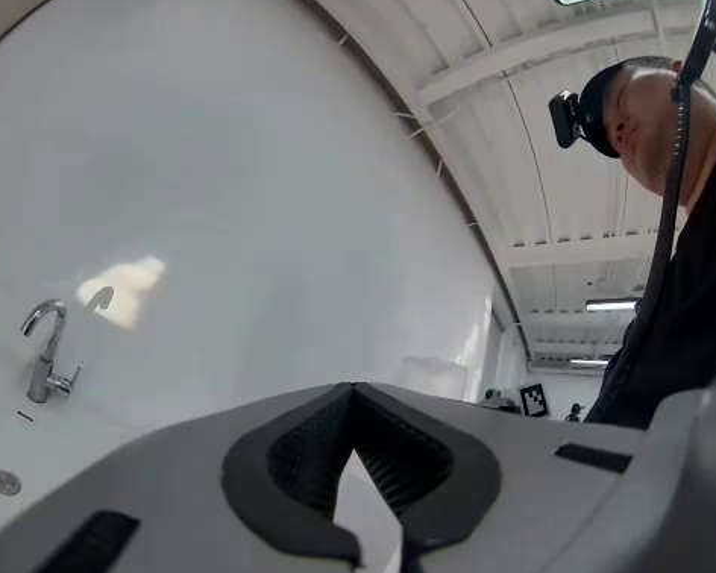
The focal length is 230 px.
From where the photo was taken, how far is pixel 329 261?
916 millimetres

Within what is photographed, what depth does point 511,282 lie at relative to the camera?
271.4cm

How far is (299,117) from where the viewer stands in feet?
2.669

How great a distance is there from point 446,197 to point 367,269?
1201 millimetres

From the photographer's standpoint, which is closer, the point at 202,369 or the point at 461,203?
the point at 202,369

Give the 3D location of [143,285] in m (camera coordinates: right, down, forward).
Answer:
(-0.568, 0.007, 0.472)

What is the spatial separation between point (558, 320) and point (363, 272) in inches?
160.52

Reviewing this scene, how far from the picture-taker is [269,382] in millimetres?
717

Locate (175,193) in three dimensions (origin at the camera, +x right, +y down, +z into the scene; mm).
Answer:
(-529, -264, 521)

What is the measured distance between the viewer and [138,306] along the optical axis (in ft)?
1.515

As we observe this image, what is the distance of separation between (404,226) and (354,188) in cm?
41.6

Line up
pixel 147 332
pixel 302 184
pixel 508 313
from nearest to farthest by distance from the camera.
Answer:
pixel 147 332 → pixel 302 184 → pixel 508 313

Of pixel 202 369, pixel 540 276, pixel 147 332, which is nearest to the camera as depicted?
pixel 147 332

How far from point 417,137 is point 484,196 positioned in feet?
2.921

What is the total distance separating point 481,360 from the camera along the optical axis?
2.254 m

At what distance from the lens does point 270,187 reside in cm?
73.7

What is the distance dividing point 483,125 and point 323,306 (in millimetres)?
1701

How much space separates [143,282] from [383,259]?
3.219 ft

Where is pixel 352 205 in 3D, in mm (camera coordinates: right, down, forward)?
(-23, -375, 1013)

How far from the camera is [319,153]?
2.909 feet

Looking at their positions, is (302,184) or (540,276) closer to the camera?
(302,184)

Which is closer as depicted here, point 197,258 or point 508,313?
point 197,258

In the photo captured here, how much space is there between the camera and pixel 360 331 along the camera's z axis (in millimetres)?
1017
